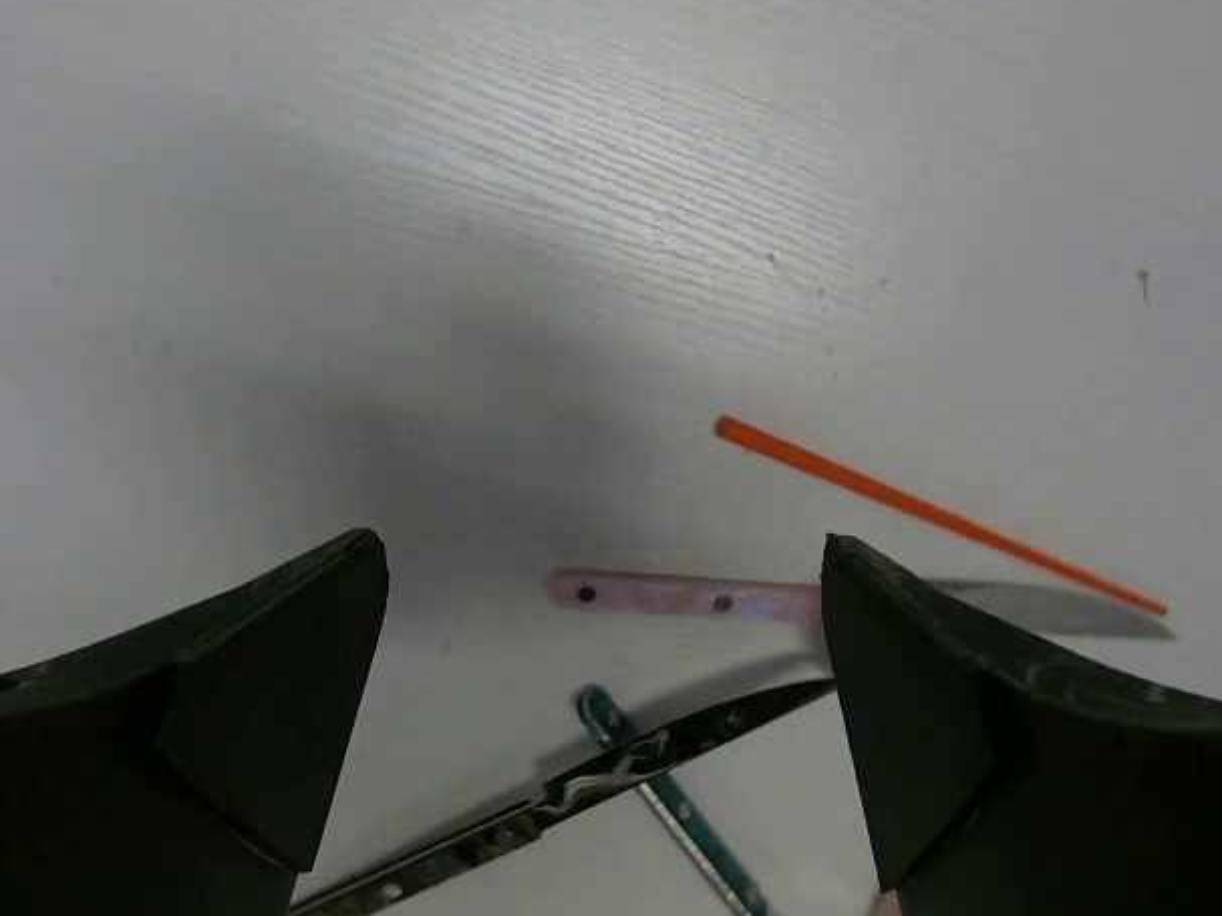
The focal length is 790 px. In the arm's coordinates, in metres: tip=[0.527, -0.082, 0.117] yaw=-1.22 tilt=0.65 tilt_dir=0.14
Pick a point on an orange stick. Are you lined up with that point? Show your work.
Orange stick: pixel (937, 516)
Going straight down, the gripper lands at: (563, 432)
Offset right in the picture ≈ 0.127 m
Offset up in the picture ≈ -0.033 m
Picture right, in the arm's axes = (cos(yaw), sin(yaw)) = (cos(-1.22), sin(-1.22)) = (0.344, -0.939)
Picture up, in the arm's axes = (-sin(yaw), cos(yaw)) = (0.939, 0.344)
Move = offset right × picture right + offset up × picture up = 0.127 × (0.344, -0.939) + (-0.033) × (0.939, 0.344) = (0.013, -0.131) m
Target = tip + move = (0.527, -0.082) + (0.013, -0.131) = (0.540, -0.213) m
Distance to move = √(0.013² + (-0.131)²) = 0.132 m
Lined up (within 0.02 m)? 0.132 ≥ 0.02, so no
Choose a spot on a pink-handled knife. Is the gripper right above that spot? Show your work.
Pink-handled knife: pixel (685, 600)
Going straight down, the gripper lands at: (563, 432)
Offset right in the picture ≈ 0.039 m
Offset up in the picture ≈ -0.058 m
Picture right, in the arm's axes = (cos(yaw), sin(yaw)) = (cos(-1.22), sin(-1.22)) = (0.344, -0.939)
Picture up, in the arm's axes = (-sin(yaw), cos(yaw)) = (0.939, 0.344)
Move = offset right × picture right + offset up × picture up = 0.039 × (0.344, -0.939) + (-0.058) × (0.939, 0.344) = (-0.041, -0.057) m
Target = tip + move = (0.527, -0.082) + (-0.041, -0.057) = (0.486, -0.139) m
Distance to move = √((-0.041)² + (-0.057)²) = 0.070 m
Lined up (within 0.02 m)? 0.070 ≥ 0.02, so no
